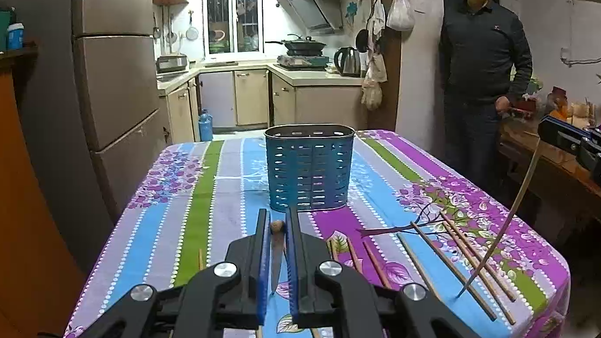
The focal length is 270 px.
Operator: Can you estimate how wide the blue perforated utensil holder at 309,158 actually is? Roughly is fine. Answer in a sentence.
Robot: I'd say 14 centimetres.
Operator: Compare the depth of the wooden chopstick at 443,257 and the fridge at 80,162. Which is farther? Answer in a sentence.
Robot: That would be the fridge.
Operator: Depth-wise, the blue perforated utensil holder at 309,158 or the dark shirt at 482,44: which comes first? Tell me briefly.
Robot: the blue perforated utensil holder
